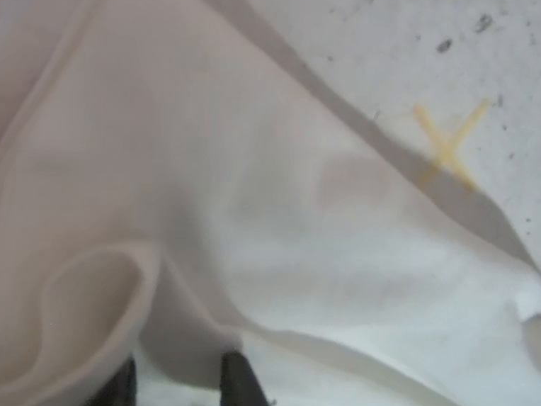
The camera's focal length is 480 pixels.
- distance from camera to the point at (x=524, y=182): 15 centimetres
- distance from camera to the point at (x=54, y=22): 7 centimetres
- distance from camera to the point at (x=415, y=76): 11 centimetres
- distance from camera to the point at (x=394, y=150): 12 centimetres
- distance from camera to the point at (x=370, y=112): 11 centimetres
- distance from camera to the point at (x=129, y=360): 9 centimetres
